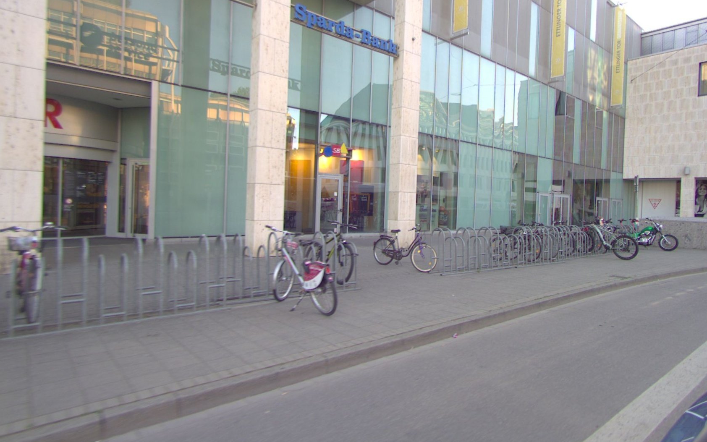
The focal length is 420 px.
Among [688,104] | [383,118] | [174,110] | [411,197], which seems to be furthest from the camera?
[688,104]

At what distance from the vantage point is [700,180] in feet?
109

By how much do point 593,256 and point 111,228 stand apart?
15.6 m

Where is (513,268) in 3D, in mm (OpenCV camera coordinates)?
(3822, 1086, 9884)

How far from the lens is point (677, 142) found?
3186cm

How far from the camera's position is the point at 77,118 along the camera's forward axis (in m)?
12.7

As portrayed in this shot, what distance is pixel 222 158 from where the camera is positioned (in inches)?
527

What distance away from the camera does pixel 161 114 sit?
12.2 metres

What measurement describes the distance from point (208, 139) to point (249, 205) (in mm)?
3480

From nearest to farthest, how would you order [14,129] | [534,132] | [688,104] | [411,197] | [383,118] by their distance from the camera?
[14,129]
[411,197]
[383,118]
[534,132]
[688,104]

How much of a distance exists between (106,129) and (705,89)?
3926 centimetres

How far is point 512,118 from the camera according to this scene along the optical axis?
23.6m

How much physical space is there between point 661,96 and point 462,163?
23566 millimetres

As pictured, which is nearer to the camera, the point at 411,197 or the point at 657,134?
the point at 411,197

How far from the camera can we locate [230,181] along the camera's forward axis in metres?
13.6

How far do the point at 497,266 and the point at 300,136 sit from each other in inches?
453

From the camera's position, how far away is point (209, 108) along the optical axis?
42.7ft

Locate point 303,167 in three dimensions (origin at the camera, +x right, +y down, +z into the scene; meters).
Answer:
(-2.22, -2.32, 18.58)

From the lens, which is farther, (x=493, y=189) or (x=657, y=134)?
(x=657, y=134)

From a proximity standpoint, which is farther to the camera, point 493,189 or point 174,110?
point 493,189

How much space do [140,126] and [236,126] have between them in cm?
309

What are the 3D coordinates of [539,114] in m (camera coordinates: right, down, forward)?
(11.51, -6.31, 25.26)

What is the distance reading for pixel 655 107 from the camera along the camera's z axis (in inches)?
1300
